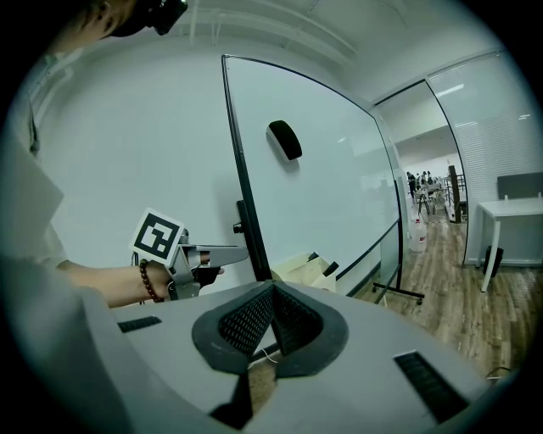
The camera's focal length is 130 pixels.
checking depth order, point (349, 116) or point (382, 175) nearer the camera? point (349, 116)
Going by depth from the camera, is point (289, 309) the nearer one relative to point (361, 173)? yes
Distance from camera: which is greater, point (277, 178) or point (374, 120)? point (374, 120)
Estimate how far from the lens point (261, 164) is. 0.300 m
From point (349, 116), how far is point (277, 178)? 0.625 m
